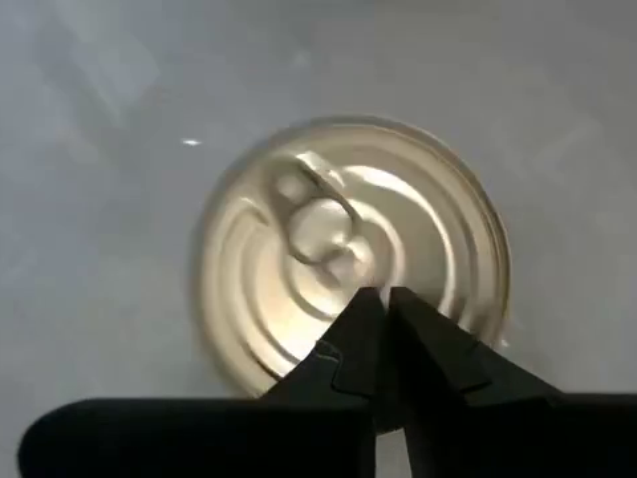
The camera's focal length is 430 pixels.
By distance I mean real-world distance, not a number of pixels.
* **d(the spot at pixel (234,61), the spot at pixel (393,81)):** 7 centimetres
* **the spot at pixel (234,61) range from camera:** 20 centimetres
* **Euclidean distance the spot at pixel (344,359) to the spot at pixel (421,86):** 14 centimetres
